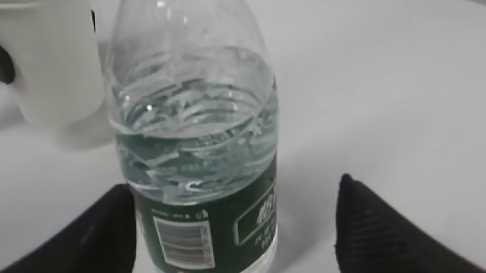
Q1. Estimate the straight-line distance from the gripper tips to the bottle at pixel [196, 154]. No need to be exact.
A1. 3 cm.

